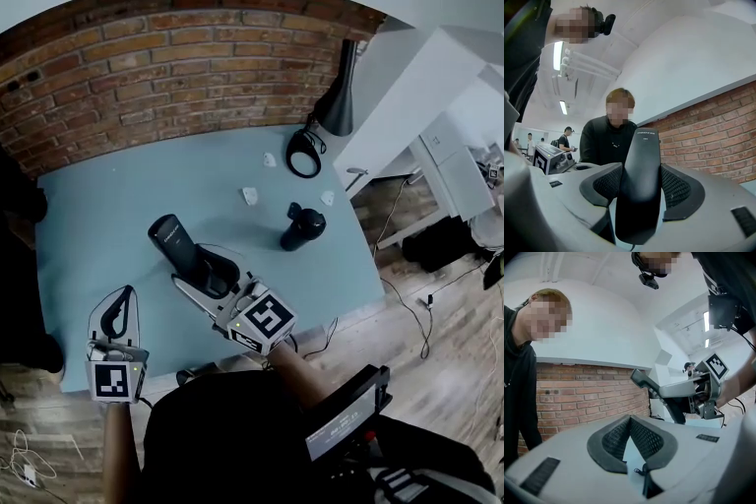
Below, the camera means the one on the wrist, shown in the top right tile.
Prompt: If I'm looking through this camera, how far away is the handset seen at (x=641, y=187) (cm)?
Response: That's 7.4 centimetres.

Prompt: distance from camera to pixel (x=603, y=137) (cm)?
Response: It's roughly 54.3 centimetres from the lens.

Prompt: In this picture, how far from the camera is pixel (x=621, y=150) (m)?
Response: Approximately 0.586 metres.

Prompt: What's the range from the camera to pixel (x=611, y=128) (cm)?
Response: Around 60.1 centimetres.

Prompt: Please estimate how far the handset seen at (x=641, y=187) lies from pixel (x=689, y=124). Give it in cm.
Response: That's roughly 63.6 centimetres.

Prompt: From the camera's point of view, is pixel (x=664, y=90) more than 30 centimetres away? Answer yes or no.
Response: Yes

